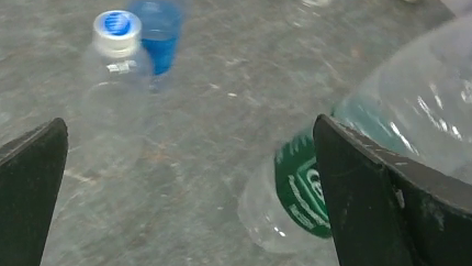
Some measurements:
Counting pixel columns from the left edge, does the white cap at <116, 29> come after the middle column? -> no
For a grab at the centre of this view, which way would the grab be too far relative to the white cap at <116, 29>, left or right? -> right
